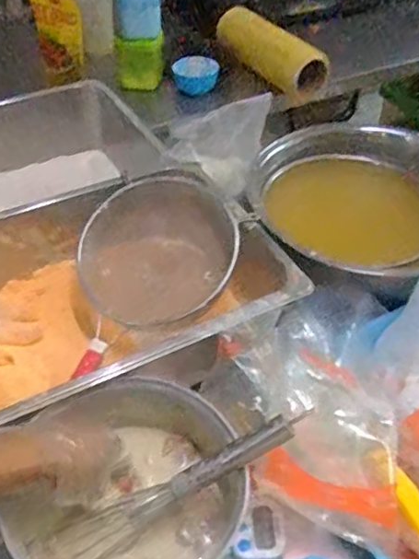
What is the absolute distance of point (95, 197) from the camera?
2.792 feet

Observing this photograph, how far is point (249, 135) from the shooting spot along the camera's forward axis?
925 mm

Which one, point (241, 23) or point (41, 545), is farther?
point (241, 23)

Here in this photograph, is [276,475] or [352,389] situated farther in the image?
[352,389]

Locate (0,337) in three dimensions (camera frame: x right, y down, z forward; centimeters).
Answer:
(-27.7, 7.7, 78.1)

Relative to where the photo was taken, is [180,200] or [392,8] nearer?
[180,200]

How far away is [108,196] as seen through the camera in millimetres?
851

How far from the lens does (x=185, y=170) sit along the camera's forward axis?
884 mm

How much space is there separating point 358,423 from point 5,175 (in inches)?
30.42

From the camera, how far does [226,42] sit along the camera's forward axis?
128.5cm

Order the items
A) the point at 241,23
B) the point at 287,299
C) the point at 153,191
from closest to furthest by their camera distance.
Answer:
the point at 287,299, the point at 153,191, the point at 241,23

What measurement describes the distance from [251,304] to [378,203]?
0.454 meters

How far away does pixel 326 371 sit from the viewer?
0.710 metres

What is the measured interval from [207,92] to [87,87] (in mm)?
302

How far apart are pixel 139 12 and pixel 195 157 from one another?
541 mm

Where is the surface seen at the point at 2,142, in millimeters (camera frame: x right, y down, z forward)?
(-388, -257, 1112)

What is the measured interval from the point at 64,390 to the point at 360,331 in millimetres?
396

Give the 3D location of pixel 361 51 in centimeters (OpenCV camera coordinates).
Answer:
(43.8, -65.8, 172.3)

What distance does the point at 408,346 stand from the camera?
2.596ft

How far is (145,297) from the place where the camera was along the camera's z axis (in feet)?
2.829

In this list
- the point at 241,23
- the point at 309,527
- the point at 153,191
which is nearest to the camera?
the point at 309,527

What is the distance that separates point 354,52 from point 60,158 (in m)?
1.004

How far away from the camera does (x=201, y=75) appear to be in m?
1.295
